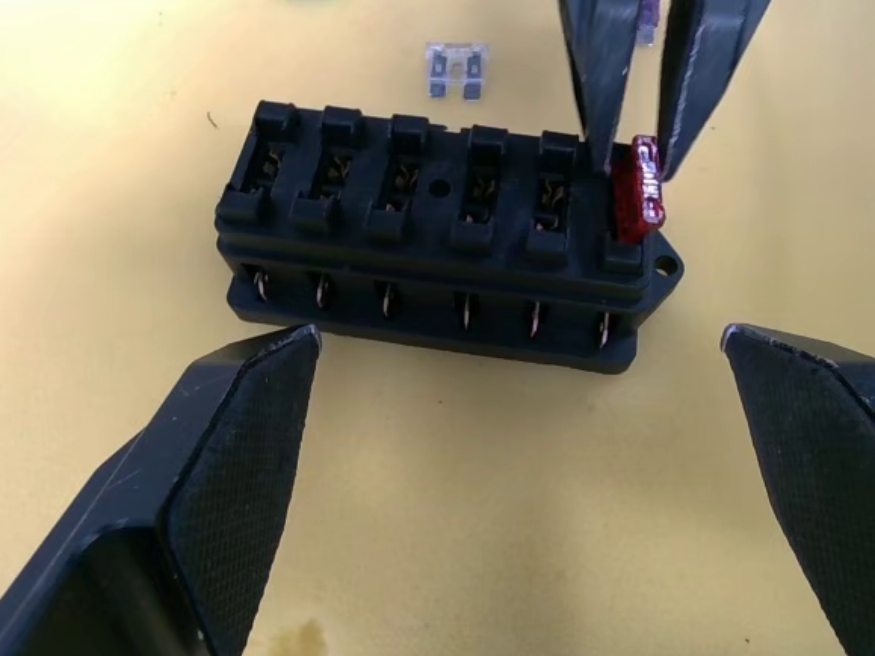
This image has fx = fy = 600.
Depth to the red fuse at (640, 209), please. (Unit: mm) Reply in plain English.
The estimated depth of the red fuse at (640, 209) from the camera is 111 mm.
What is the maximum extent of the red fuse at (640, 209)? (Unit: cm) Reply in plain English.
Physically, the red fuse at (640, 209) is about 2.0 cm in length.
